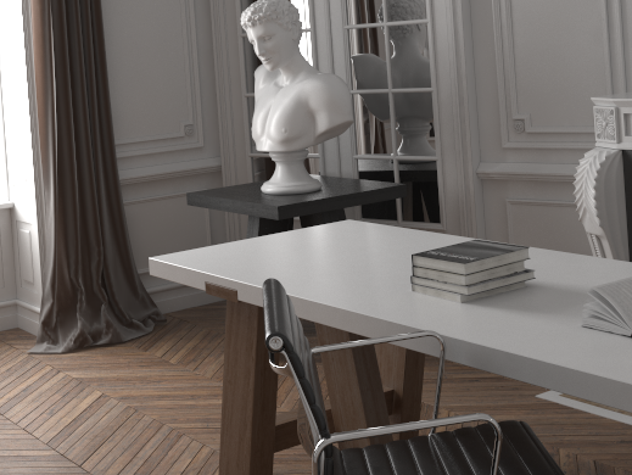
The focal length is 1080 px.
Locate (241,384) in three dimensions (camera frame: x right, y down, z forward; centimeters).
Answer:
(-24, 46, 352)

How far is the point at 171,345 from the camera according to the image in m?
5.42

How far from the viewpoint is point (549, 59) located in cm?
493

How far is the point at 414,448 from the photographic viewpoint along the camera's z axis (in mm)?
2556

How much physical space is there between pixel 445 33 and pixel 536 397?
173 cm

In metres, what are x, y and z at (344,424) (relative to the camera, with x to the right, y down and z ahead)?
(0.08, 0.59, 3.65)

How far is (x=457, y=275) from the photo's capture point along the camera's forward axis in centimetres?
291

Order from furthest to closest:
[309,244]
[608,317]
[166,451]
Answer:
[166,451]
[309,244]
[608,317]

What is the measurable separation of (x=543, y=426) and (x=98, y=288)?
241 centimetres

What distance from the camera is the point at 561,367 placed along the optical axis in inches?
93.3

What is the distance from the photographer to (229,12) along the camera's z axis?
589 cm

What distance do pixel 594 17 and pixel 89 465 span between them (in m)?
2.82

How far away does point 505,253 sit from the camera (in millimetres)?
2987

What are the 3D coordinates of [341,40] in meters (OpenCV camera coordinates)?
(0.14, -1.00, 5.49)

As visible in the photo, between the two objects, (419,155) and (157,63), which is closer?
(419,155)

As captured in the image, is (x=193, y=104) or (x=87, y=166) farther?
(x=193, y=104)

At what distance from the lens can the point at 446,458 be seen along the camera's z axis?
2.47 metres

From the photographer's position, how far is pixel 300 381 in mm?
2069

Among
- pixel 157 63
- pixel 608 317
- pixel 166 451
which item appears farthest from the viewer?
pixel 157 63

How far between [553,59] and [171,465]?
2461 mm

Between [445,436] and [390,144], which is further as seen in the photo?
[390,144]

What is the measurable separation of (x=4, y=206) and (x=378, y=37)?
2.19 metres

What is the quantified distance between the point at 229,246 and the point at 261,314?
511mm
